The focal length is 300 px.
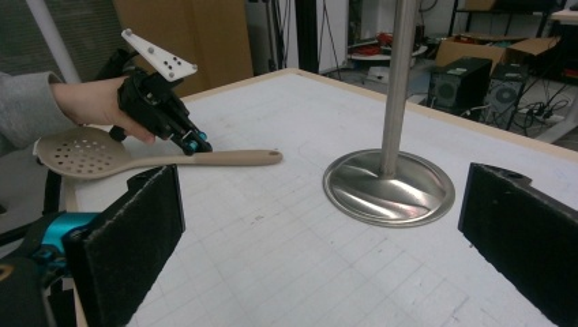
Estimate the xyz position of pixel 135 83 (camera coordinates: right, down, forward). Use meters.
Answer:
(-0.191, -0.099, 0.368)

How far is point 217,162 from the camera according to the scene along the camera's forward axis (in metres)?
0.410

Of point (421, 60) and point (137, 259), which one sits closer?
point (137, 259)

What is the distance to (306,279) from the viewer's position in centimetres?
24.9

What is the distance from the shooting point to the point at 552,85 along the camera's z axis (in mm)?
2220

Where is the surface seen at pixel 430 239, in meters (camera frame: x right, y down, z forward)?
(0.132, 0.071, 0.275)

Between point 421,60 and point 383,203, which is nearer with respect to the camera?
point 383,203

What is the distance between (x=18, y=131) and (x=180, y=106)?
0.189 meters

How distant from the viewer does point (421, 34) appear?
3.301 meters

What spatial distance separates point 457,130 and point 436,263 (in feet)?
0.874

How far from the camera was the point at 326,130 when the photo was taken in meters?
0.480

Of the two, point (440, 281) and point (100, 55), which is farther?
point (100, 55)

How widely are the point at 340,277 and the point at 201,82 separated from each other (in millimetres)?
2053

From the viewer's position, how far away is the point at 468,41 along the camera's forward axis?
2.559 meters

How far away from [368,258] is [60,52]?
7.628 feet

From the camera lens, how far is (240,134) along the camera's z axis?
1.617 ft

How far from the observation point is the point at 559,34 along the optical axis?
2.375 metres

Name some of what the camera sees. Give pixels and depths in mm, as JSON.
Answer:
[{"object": "spoon", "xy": [137, 161], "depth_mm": 429}]
